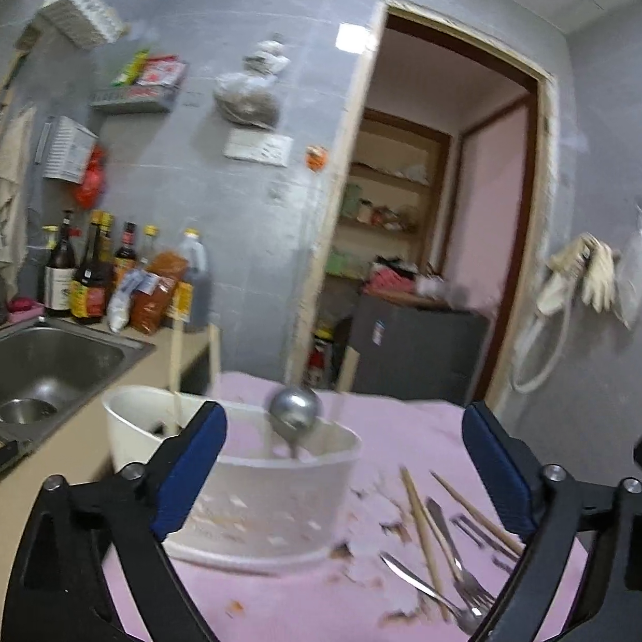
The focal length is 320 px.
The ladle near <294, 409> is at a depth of 24 cm.
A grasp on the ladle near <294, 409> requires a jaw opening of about 4 cm.
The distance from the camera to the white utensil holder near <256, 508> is 18 cm.
